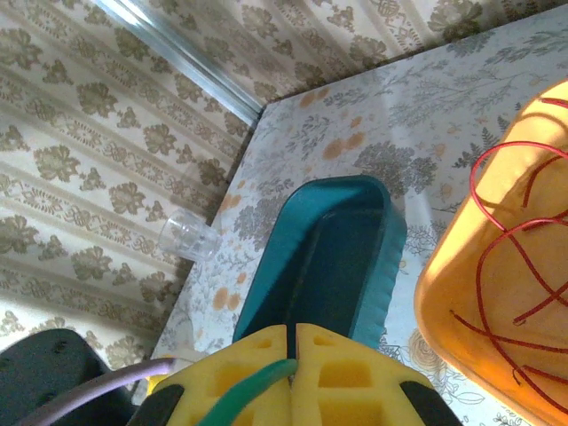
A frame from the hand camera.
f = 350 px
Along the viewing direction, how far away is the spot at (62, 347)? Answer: approx. 17.6 centimeters
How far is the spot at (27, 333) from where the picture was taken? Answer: approx. 59.4 centimeters
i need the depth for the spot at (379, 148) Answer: approx. 47.2 centimeters
